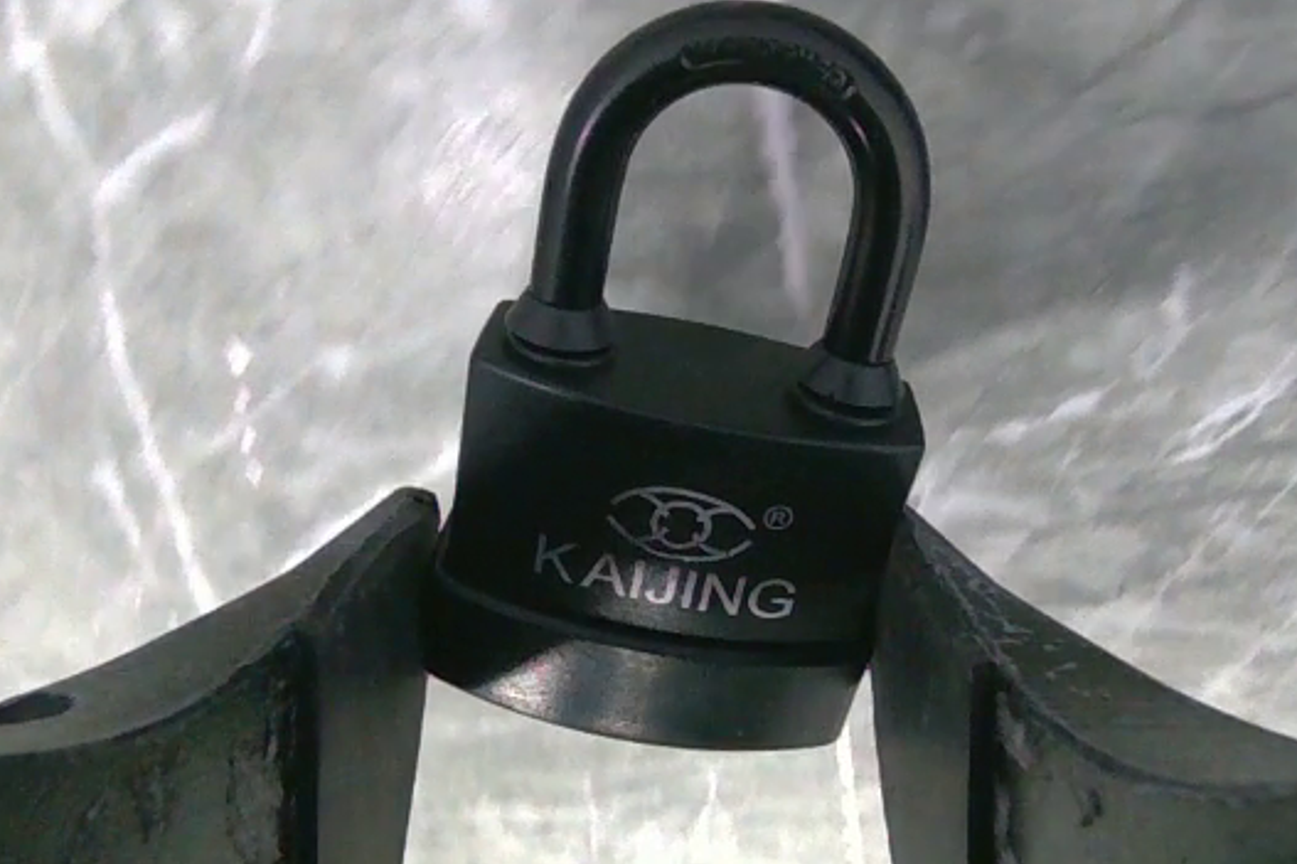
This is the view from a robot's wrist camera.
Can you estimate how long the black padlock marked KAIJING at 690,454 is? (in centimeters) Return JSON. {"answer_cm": 8.0}
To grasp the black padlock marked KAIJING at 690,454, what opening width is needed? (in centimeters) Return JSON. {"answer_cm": 5.2}
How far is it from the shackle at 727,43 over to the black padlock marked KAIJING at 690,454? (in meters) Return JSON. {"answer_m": 0.043}
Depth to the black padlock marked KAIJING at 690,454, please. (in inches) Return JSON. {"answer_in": 4.6}
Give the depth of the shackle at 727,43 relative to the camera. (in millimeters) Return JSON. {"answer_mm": 107}
